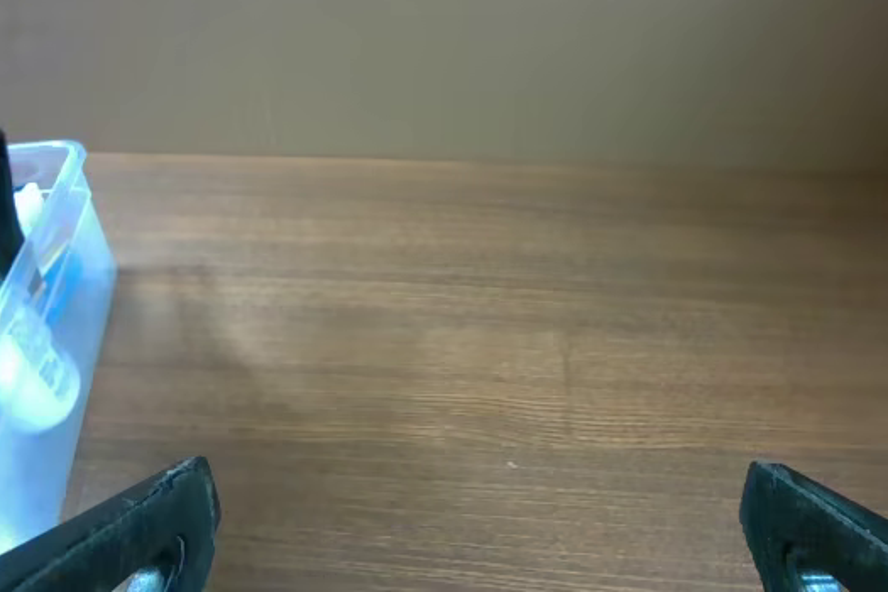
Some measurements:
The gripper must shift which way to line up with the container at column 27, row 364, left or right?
left
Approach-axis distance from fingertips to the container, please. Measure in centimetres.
I'd say 14 cm.
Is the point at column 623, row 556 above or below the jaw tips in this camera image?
The point at column 623, row 556 appears below the jaw tips in the camera image.
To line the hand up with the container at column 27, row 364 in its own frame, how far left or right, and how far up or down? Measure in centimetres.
Move the gripper 22 cm left and 7 cm down.
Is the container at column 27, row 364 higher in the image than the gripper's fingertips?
Yes.
